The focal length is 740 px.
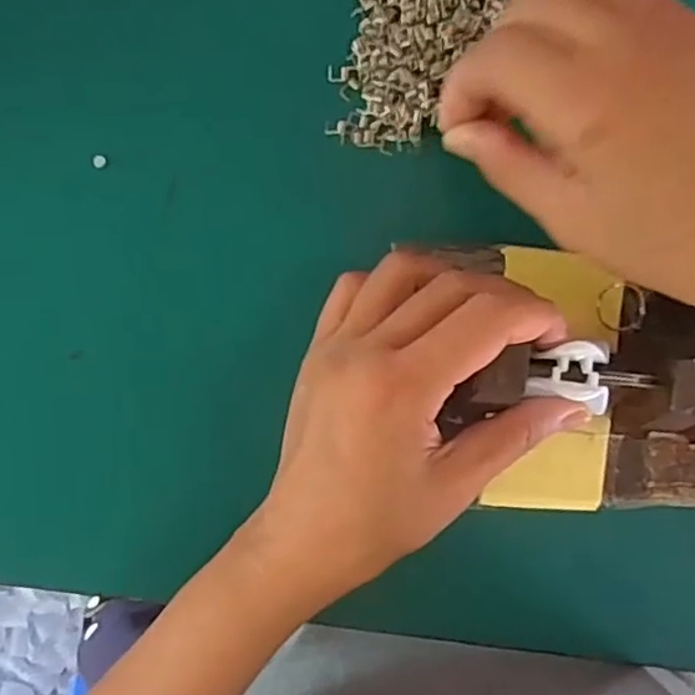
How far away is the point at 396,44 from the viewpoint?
31.4 centimetres

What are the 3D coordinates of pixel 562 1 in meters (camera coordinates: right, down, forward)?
(0.068, -0.110, 0.250)

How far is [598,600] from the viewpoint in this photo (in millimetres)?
319

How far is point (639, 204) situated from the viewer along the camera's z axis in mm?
239

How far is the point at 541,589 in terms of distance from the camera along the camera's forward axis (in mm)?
319

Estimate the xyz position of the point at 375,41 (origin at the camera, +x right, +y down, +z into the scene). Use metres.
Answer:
(0.010, -0.126, 0.317)

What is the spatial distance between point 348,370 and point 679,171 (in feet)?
0.39

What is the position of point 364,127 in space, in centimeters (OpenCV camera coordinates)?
(0.6, -9.2, 31.9)

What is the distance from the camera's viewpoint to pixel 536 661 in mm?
354

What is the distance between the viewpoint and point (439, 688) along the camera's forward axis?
329 millimetres

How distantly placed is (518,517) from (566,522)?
0.02m

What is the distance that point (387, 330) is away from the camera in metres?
0.27

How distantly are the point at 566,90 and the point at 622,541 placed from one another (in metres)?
0.19

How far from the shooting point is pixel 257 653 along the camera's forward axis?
0.27 metres

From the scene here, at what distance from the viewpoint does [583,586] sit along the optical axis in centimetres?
31.9

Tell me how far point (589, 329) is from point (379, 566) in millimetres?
133

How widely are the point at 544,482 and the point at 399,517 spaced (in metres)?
0.08
